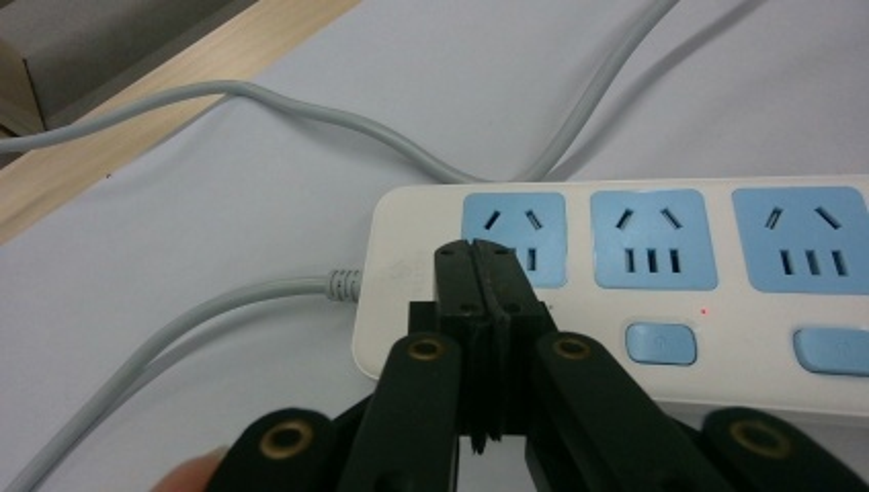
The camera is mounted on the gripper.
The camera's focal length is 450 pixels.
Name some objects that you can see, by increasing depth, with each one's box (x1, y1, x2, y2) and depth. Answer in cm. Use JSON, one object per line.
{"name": "white power strip", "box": [353, 176, 869, 426], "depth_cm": 12.7}
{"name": "grey cable", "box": [6, 271, 361, 492], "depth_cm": 16.2}

